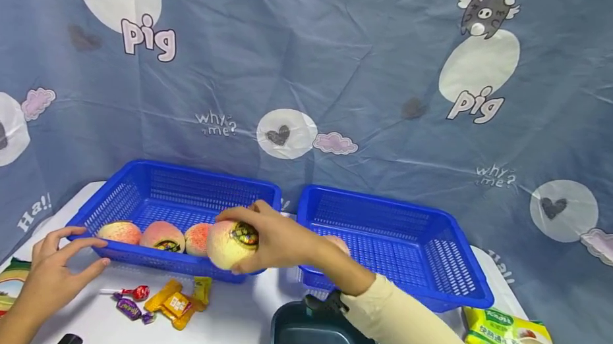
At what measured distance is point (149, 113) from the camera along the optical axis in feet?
2.022

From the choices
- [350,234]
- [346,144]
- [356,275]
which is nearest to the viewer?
[356,275]

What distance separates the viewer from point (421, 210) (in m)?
0.743

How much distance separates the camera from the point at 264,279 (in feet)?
1.981

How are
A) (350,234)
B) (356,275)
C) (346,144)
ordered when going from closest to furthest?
1. (356,275)
2. (346,144)
3. (350,234)

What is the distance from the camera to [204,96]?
59.2 cm

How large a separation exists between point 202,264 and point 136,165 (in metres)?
0.308

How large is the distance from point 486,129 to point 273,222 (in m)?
0.513

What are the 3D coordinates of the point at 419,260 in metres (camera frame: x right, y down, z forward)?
(0.251, 0.224, 0.742)

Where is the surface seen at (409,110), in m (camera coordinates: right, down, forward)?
(0.190, -0.128, 0.618)

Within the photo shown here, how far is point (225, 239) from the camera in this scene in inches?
16.28

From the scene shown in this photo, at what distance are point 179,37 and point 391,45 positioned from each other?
14.11 inches

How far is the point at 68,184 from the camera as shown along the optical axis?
0.658 metres

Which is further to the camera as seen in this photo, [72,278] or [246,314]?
[246,314]

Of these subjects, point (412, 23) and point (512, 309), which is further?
point (512, 309)

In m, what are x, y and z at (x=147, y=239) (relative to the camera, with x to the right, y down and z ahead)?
(-0.279, 0.133, 0.525)

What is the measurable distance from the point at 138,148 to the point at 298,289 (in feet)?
1.576

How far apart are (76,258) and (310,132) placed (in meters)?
0.513

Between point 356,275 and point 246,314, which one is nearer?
point 356,275

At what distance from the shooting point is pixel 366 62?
0.567 meters

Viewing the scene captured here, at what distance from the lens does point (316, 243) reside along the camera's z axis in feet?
1.280

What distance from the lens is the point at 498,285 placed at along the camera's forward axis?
29.56 inches

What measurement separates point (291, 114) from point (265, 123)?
0.182 ft
